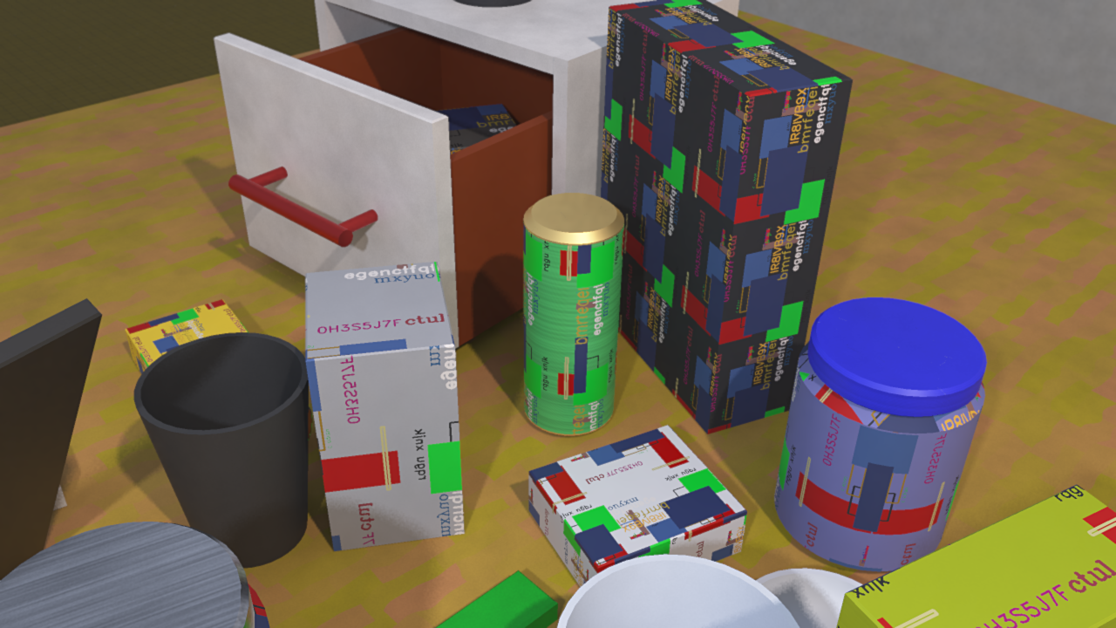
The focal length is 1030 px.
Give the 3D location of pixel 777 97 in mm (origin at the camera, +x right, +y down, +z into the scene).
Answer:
(104, -103, 488)

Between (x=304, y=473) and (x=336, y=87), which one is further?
(x=336, y=87)

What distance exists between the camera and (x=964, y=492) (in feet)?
1.83

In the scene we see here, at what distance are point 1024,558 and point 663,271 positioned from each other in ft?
1.10

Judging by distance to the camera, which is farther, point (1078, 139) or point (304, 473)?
point (1078, 139)

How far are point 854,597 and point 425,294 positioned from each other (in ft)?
0.91

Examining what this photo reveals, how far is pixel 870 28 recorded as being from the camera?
3.29 meters

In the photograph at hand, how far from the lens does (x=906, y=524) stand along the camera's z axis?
1.592 feet

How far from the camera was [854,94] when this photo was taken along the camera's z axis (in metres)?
1.04

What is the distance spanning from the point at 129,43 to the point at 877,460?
3.97 metres

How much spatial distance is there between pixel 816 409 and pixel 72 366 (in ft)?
1.03

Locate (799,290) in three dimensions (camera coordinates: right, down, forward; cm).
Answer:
(13.3, -1.3, 56.3)

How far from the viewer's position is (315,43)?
3.89 m

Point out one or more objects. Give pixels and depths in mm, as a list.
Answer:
- box [384,403]: 471 mm
- can [571,311]: 540 mm

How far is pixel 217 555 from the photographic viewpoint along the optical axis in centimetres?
30.9

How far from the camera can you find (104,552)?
0.31m

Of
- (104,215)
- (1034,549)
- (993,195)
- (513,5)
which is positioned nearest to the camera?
(1034,549)

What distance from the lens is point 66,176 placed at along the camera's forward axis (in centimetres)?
86.2
